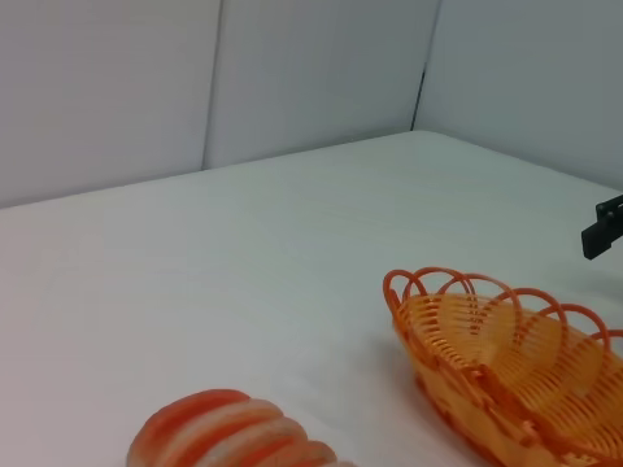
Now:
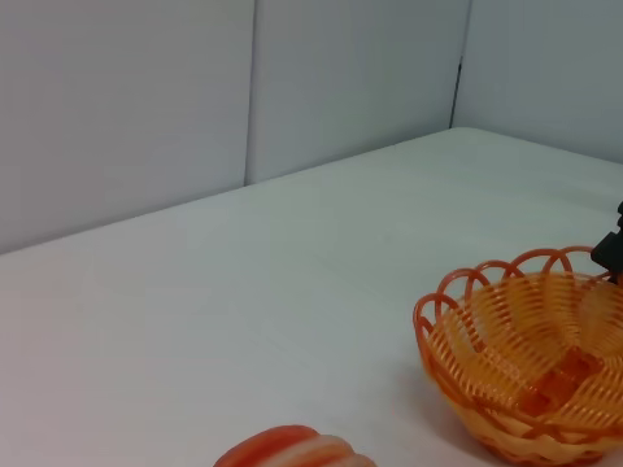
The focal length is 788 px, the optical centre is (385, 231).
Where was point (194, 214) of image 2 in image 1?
[148, 194]
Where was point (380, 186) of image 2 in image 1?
[338, 180]
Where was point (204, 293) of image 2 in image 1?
[152, 269]
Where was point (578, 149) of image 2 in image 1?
[534, 160]
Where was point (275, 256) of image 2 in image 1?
[227, 238]
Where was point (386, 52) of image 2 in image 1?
[352, 51]
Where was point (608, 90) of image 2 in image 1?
[565, 104]
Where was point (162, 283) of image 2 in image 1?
[111, 256]
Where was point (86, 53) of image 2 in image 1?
[49, 25]
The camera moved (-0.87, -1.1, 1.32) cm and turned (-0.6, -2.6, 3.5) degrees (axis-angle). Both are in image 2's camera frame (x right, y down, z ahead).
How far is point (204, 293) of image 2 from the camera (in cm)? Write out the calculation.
Match in image 1: (152, 269)
Lens distortion: small
With the camera's turn undone = (152, 269) rotated by (0.6, 2.6, -3.5) degrees = (193, 273)
Parallax in y = 273 - 293 = -20 px
Pixels from centre = 273 - 231 = 42 px
Depth = (focal length * move down - pixels from centre * move ahead) / parallax = (788 * (-1.1) - 42 * 1.32) / (-20) = (-866.8 - 55.44) / (-20) = -922.24 / (-20) = 46.1 cm
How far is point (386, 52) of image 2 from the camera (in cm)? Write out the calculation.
Match in image 1: (352, 51)
Lens distortion: small
With the camera's turn undone = (352, 51) rotated by (0.6, 2.6, -3.5) degrees = (377, 44)
Parallax in x = 377 - 386 = -9 px, too small to triangulate
Depth: about 77.1 cm
